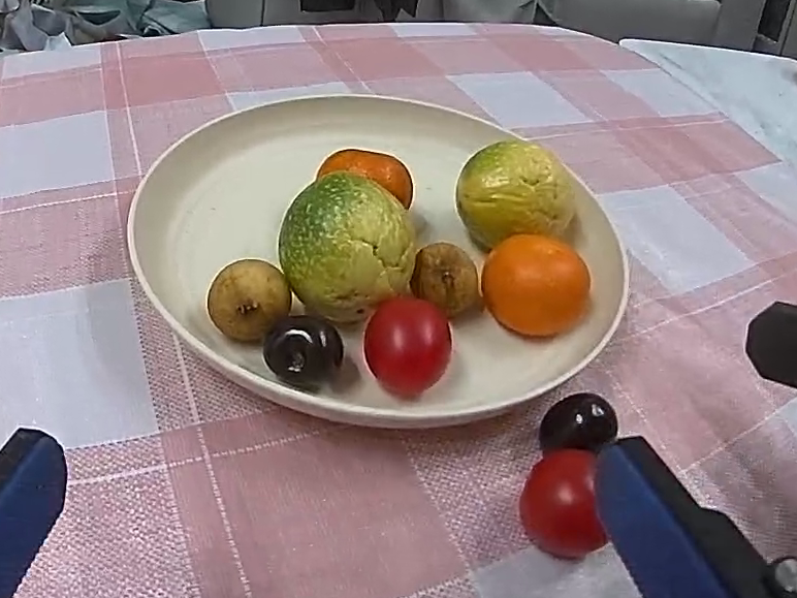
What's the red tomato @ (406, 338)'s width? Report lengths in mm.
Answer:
Approximately 29 millimeters.
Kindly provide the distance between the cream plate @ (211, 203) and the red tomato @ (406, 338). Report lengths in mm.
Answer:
They're about 116 millimeters apart.
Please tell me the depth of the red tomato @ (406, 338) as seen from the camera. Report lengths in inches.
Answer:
Depth: 7.5 inches.
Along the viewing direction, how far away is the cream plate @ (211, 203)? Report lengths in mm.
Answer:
It's roughly 268 millimeters from the lens.
